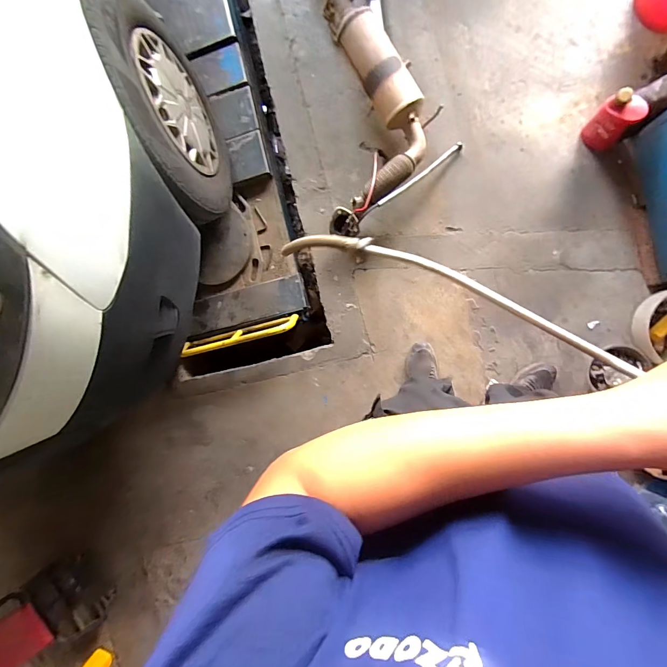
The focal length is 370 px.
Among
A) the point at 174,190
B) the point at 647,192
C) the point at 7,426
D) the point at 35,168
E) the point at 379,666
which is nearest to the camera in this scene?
the point at 379,666

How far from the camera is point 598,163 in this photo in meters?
1.191

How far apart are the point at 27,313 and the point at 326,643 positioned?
740 millimetres

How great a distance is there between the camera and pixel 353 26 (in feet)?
3.935

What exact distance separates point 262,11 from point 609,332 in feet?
5.707

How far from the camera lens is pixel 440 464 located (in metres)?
0.268

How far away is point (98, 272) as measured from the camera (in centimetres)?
78.5

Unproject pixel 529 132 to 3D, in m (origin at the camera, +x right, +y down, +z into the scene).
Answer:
(0.669, -0.686, 1.269)

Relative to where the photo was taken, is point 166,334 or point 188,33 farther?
point 188,33

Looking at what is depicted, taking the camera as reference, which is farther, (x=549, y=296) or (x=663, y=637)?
(x=549, y=296)

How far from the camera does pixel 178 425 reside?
5.226 ft

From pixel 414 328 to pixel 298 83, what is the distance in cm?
104.3

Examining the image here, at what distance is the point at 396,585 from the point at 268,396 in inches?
53.52

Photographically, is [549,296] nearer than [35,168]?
No

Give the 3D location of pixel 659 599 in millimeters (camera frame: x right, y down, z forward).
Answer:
(206, 168, 235)

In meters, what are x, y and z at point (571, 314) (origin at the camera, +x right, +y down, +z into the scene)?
(0.815, -0.066, 1.275)

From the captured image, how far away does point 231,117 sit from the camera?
147.8cm

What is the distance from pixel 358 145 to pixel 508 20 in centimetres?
65.5

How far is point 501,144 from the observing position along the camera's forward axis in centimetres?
128.4

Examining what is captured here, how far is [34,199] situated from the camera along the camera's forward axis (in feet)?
2.176

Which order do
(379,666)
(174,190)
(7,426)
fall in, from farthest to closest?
(174,190), (7,426), (379,666)

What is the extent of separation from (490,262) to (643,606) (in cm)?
124.5

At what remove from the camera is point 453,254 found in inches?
53.36
